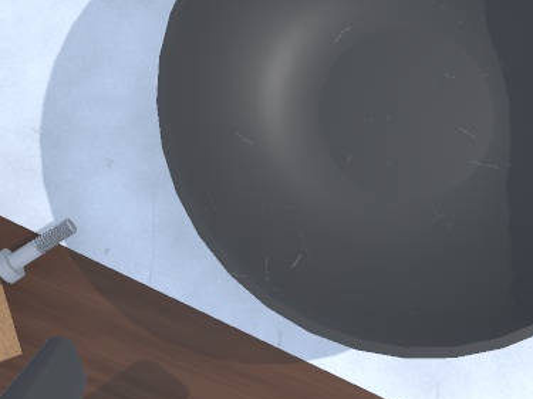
Question: gripper pushed 20 cm where it points... still short of the surface at 110,321? Return a boolean.
Answer: False

Question: Quick one: depth of the bowl @ 418,102? Roughly is fine. Reply in plain English.
Answer: 26 cm, roughly.

Question: Which direction and how far sideways to align the fingertips with the bolt? Roughly is fine. Reply in plain English.
Answer: Probably 10 cm left.

